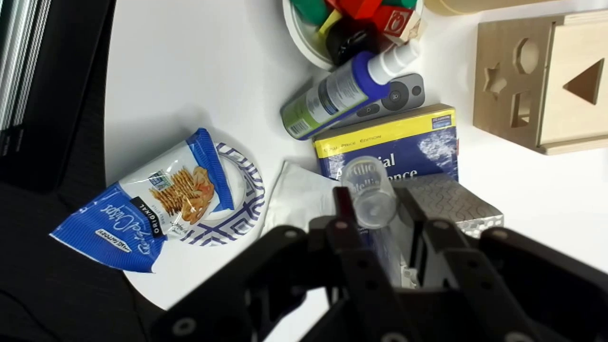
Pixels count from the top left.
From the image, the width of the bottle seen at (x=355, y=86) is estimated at 4.4 centimeters.
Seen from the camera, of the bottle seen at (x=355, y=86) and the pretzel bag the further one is the pretzel bag.
